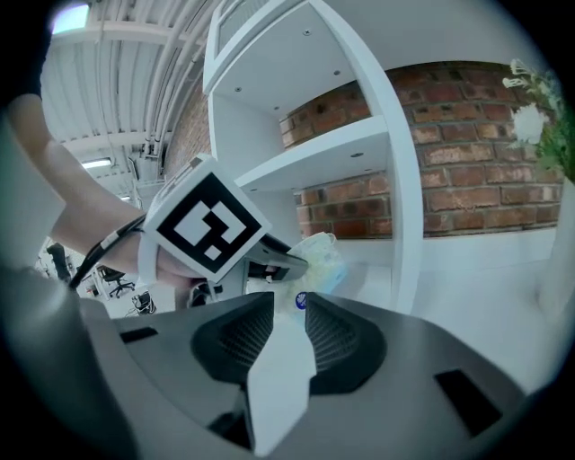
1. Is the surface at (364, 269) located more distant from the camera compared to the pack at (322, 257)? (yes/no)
Yes.
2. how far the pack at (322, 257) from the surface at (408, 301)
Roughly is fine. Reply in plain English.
The real-world distance between the pack at (322, 257) and the surface at (408, 301) is approximately 0.13 m.
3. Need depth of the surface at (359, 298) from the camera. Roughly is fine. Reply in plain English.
The depth of the surface at (359, 298) is 0.23 m.
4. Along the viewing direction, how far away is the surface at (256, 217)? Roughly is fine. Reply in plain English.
As far as I can tell, the surface at (256, 217) is 0.09 m from the camera.
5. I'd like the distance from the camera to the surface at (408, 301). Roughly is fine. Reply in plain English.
From where the picture was taken, the surface at (408, 301) is about 0.09 m away.
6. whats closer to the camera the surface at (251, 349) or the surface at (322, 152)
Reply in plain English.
Checking the surface at (251, 349) against the surface at (322, 152), the one with less depth is the surface at (251, 349).
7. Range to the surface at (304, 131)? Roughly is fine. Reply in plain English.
The range from the camera to the surface at (304, 131) is 0.43 m.
